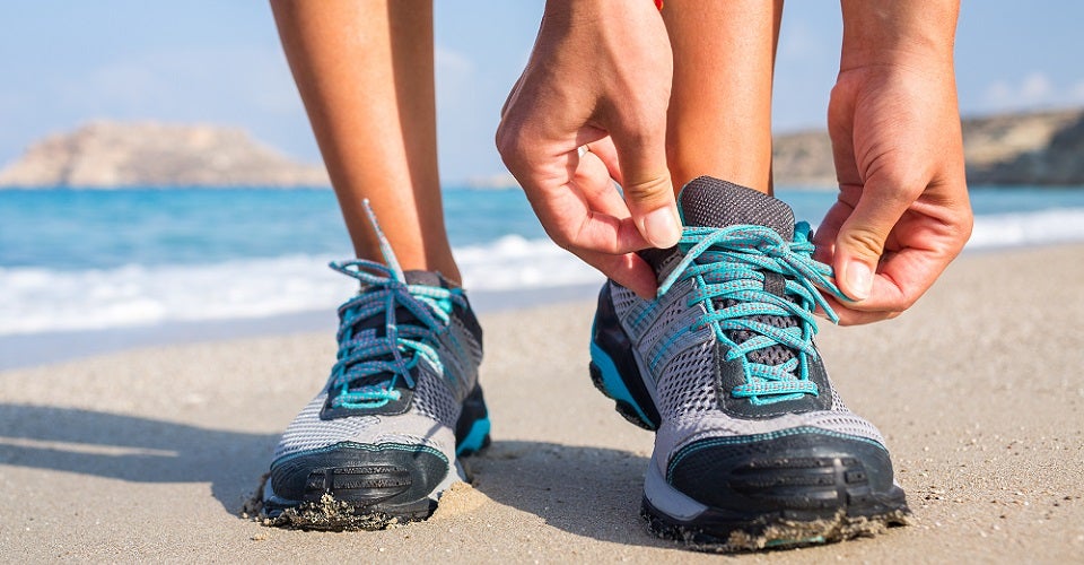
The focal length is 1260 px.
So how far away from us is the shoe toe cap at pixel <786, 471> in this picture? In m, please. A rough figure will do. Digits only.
0.47

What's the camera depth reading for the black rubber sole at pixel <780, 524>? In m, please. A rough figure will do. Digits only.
0.47

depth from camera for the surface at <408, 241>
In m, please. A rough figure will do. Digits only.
0.64

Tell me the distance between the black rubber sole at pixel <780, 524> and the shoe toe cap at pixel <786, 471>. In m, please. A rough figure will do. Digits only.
0.02

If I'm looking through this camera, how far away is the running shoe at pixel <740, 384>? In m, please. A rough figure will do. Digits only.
0.52

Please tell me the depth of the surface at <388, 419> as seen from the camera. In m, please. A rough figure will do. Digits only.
0.57

